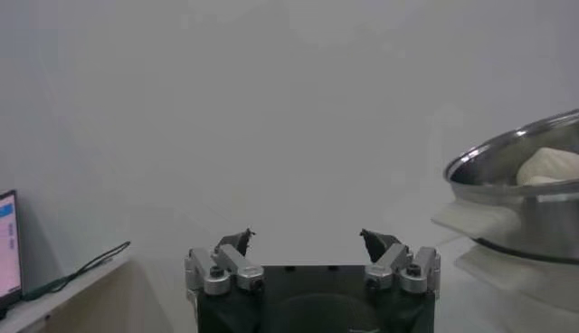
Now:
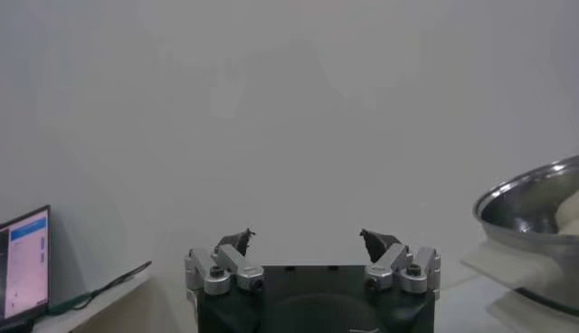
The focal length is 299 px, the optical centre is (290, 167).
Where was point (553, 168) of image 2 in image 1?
[516, 134]
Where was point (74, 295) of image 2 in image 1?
[49, 280]
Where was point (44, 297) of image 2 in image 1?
[17, 284]
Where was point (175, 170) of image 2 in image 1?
[151, 149]
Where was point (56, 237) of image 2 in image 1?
[25, 223]
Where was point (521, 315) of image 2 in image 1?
[484, 265]
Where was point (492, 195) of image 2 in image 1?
[461, 160]
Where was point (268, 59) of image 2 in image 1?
[243, 32]
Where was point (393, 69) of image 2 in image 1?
[369, 42]
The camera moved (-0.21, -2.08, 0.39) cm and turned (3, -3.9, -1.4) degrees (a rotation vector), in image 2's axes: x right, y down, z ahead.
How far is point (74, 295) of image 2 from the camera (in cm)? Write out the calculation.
Same point in image 1: (49, 280)
Lens distortion: small
Without the rotation = (49, 280) rotated by (-3, 3.9, 1.4) degrees = (74, 286)
Parallax in y = 286 − 295 = -9 px, too small to triangulate
Estimated depth ≈ 79.2 cm
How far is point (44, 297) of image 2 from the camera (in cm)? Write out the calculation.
Same point in image 1: (17, 284)
Lens distortion: small
Without the rotation = (17, 284) rotated by (-3, 3.9, 1.4) degrees = (44, 289)
Parallax in y = 289 − 297 = -8 px, too small to triangulate
Estimated depth ≈ 70.1 cm
